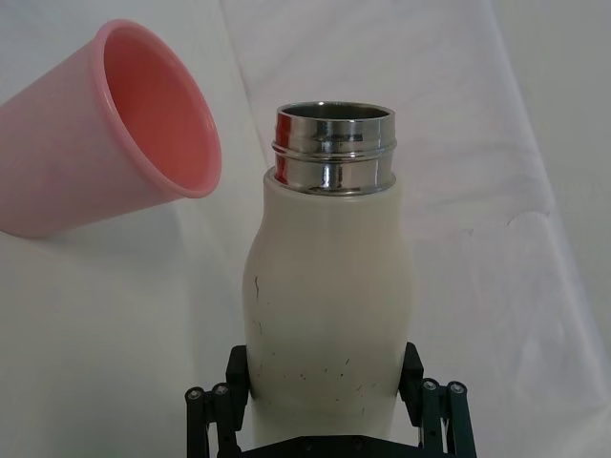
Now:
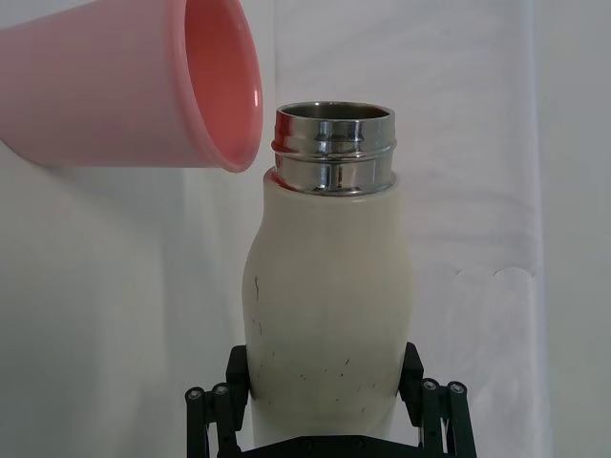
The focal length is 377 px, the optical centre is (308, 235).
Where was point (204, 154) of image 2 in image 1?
[162, 191]
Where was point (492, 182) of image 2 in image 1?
[481, 135]
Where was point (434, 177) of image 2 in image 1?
[423, 145]
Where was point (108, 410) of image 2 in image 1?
[154, 443]
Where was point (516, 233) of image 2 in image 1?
[519, 178]
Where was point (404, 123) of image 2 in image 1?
[380, 101]
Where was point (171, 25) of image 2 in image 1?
[95, 87]
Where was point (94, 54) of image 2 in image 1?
[41, 131]
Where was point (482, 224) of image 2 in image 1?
[482, 178]
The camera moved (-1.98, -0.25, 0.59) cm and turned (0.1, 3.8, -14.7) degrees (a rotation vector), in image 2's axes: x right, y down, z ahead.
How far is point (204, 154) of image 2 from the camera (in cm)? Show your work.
Match in image 1: (162, 191)
Lens distortion: small
Without the rotation = (162, 191) rotated by (-0.1, -3.8, 14.7) degrees = (149, 151)
Disparity in x = 149 - 204 = -55 px
Pixels from centre = 149 - 308 = -159 px
Depth = (focal length · move right - pixels from centre · move ahead) / disparity = (377 · (-1.98) - (-159) · 0.59) / (-55) = (-746.46 - (-93.81)) / (-55) = -652.65 / (-55) = 11.9 cm
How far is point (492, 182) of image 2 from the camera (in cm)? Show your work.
Match in image 1: (481, 135)
Lens distortion: small
Without the rotation = (481, 135) rotated by (-0.1, -3.8, 14.7) degrees = (471, 181)
Disparity in x = 471 - 492 = -21 px
Pixels from centre = 471 - 308 = 163 px
Depth = (focal length · move right - pixels from centre · move ahead) / disparity = (377 · (-1.98) - 163 · 0.59) / (-21) = (-746.46 - 96.17) / (-21) = -842.63 / (-21) = 40.1 cm
